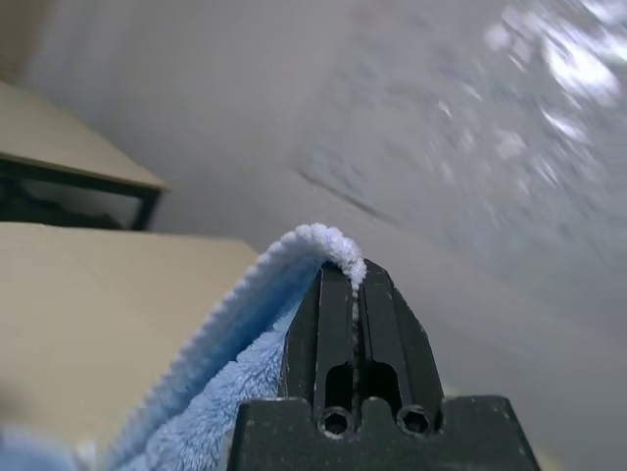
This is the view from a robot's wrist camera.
Along the viewing direction, how far away is pixel (556, 283)?
=> about 968 mm
What's the distance between pixel (556, 283) and pixel (562, 126)?
=> about 402 mm
What's the straight distance from pixel (206, 19) over to pixel (568, 232)?
=> about 1549 mm
As seen in the photo, which lies farther from the camera: pixel (568, 232) or pixel (60, 308)?
=> pixel (568, 232)
What's the camera depth reading for pixel (562, 126)?
=> about 979 mm
What's the z-distance of pixel (76, 330) from the camera?
=> about 540 mm
From the viewpoint of this shot, is pixel (290, 22) under 2000 mm away? (Y/N)
=> Y
Tell me the distance between the camera and pixel (206, 19).
=> about 1603 mm
